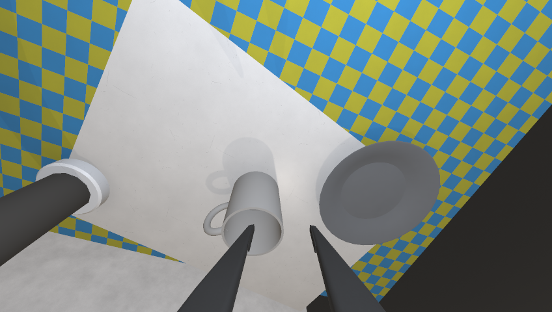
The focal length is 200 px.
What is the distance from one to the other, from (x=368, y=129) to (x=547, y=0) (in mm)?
270

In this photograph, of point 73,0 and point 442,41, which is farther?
point 442,41

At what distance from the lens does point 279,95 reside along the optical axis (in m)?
0.283

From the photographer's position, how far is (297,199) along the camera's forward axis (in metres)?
0.349

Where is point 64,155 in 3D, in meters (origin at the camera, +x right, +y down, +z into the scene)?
(-0.319, 0.000, 0.298)

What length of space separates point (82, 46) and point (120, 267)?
668 millimetres

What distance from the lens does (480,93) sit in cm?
29.8

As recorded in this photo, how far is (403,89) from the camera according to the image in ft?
0.949

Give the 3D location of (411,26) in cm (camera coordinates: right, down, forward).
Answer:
(17.8, -17.0, 26.0)

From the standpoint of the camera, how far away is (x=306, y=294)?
0.443 m

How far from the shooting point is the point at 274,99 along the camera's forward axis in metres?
0.284

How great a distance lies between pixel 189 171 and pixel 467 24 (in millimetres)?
444

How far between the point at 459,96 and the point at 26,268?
3.474 feet

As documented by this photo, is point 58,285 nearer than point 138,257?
Yes

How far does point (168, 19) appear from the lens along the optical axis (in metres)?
0.243

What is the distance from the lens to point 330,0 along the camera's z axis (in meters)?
0.245

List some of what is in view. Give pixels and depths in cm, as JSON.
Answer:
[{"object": "plate", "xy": [379, 192], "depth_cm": 34.8}, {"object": "mug", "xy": [247, 197], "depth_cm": 25.4}]

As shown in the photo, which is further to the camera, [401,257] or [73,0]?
[401,257]
